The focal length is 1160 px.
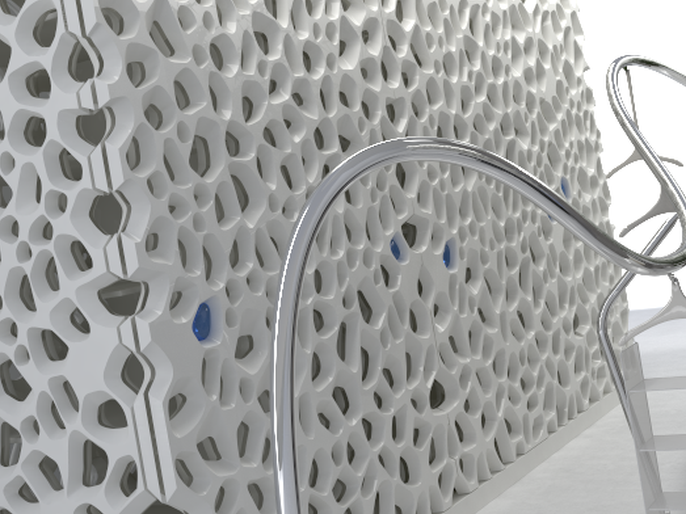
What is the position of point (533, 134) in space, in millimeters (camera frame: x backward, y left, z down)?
(-6954, -1108, -719)

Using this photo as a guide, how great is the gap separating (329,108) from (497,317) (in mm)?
1731

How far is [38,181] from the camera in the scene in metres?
3.95

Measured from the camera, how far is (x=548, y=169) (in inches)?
278

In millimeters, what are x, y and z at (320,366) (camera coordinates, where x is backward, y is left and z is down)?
(-4732, 92, 444)

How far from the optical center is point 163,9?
3949mm

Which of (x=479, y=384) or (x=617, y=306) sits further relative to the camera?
(x=617, y=306)

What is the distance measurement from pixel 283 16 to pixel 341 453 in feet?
5.73

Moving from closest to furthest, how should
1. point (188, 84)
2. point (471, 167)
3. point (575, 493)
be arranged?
point (471, 167), point (188, 84), point (575, 493)

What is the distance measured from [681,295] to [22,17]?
230 cm

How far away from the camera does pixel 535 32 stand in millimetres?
7148

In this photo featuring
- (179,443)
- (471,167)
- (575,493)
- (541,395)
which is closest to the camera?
(471,167)

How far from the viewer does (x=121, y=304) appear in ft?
16.0

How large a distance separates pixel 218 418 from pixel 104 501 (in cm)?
47

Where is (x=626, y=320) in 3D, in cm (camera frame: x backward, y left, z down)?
(-800, -189, 43)

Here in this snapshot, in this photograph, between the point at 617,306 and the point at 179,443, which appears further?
the point at 617,306

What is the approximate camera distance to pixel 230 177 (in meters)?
4.13

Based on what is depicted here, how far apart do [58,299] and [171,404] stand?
2.63 feet

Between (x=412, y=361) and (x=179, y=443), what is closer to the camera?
(x=179, y=443)

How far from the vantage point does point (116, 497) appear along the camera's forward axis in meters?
3.82

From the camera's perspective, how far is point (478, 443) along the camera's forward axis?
567 centimetres

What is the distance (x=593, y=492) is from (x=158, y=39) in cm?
306

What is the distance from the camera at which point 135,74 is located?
390cm
